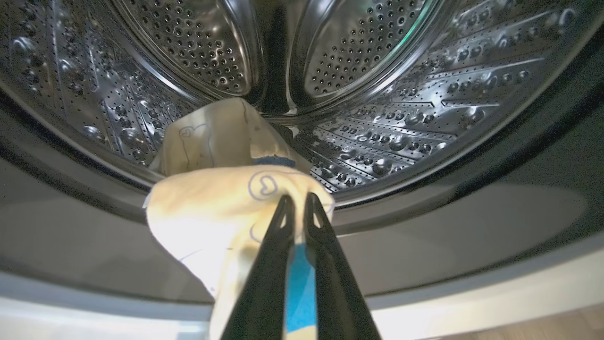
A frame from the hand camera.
how far away is the point at column 105, row 184 from the camera in this shot
Tell me briefly.
Answer:
Roughly 15.4 centimeters from the viewpoint.
Guess how far the point at column 274, row 71 is from the lens. Tell me briefly.
Answer:
About 36.7 centimeters from the camera.
Does the point at column 386, row 260 or the point at column 381, row 89 sit farther from the camera? Answer in a sentence.
Answer:
The point at column 381, row 89, it's more distant.
